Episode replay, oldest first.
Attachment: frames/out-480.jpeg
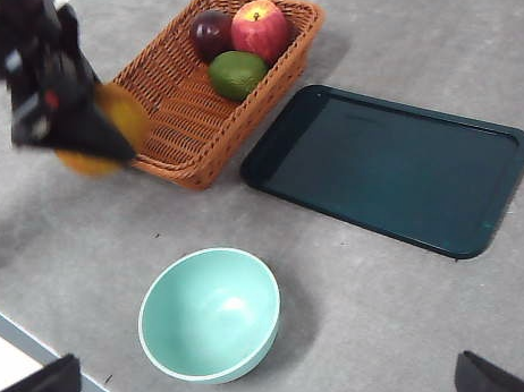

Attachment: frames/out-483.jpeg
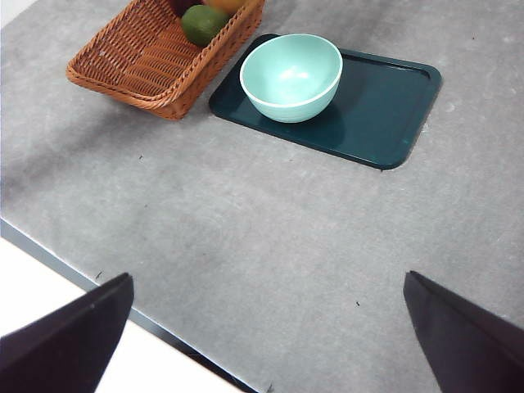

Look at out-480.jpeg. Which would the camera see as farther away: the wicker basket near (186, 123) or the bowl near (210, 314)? wicker basket
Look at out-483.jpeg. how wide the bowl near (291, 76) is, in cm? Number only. 11.9
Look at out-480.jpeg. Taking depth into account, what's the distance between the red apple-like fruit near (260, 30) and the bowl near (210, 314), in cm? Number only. 33.6
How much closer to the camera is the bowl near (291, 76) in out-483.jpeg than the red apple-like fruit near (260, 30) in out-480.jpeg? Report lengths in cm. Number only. 10.6
